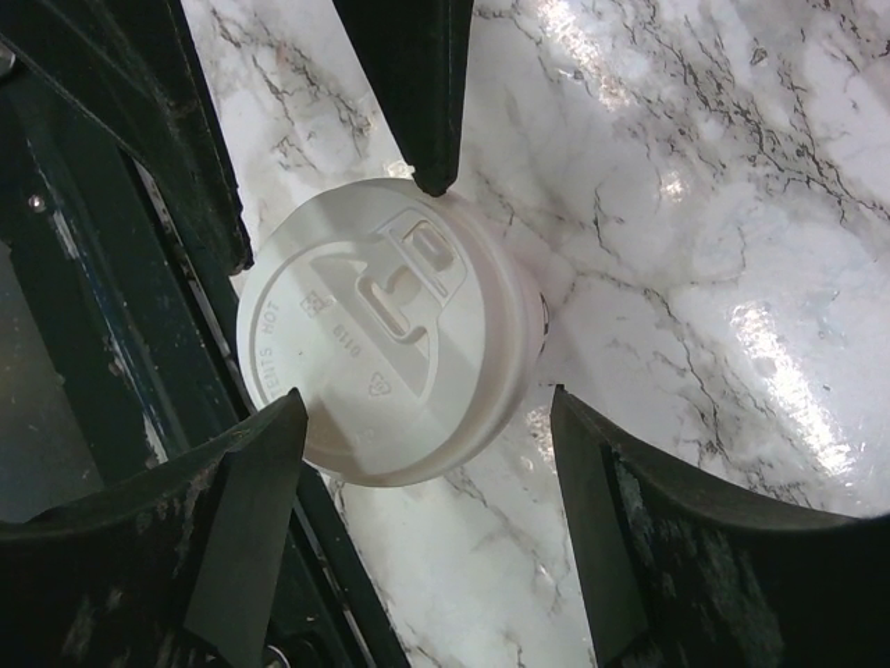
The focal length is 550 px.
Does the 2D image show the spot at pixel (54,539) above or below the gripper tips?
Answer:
below
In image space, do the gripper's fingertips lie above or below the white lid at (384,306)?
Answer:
below
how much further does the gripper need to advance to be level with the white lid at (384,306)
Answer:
roughly 0.7 in
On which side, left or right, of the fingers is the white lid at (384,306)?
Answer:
left
